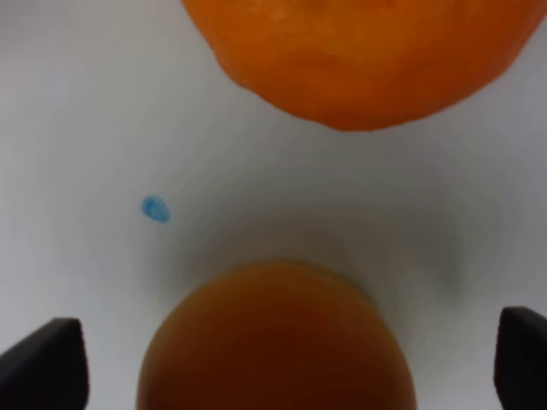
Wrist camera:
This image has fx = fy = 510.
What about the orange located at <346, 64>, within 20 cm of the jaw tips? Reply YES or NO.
YES.
